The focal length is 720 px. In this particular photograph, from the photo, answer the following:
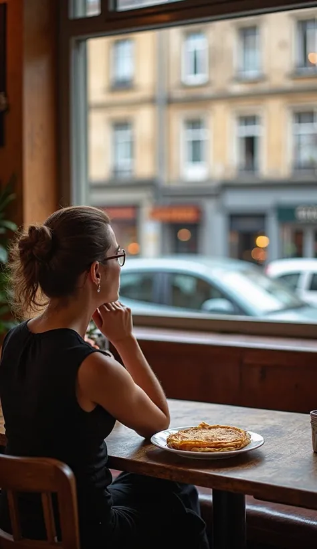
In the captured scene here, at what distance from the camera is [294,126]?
776 centimetres

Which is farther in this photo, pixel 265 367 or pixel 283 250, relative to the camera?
pixel 283 250

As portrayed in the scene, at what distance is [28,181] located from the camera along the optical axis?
3.85m

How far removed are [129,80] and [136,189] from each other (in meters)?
1.87

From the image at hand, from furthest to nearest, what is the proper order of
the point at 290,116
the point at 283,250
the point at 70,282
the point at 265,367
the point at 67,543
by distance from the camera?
the point at 290,116
the point at 283,250
the point at 265,367
the point at 70,282
the point at 67,543

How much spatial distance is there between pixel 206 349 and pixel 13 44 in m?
1.95

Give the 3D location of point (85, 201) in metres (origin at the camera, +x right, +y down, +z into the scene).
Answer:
(-0.42, -0.42, 4.18)

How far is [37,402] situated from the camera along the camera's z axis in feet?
5.69

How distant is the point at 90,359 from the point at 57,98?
104 inches

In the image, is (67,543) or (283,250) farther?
(283,250)

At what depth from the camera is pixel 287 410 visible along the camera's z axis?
2969 mm

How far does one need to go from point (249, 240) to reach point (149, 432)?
611 centimetres

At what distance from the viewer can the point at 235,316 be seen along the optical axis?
3768 millimetres

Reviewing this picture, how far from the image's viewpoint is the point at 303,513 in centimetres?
243

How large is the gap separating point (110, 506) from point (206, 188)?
9.03 meters

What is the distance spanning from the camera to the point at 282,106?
24.3 ft

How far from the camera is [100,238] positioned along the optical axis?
6.22 ft

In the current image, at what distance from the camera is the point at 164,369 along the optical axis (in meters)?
3.31

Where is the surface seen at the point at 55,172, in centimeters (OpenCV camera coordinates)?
(-59, -58, 407)

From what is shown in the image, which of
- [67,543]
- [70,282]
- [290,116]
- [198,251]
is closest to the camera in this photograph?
[67,543]

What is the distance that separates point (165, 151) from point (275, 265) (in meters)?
5.73

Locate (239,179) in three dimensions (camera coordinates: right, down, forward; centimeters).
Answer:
(114, -133, 1003)
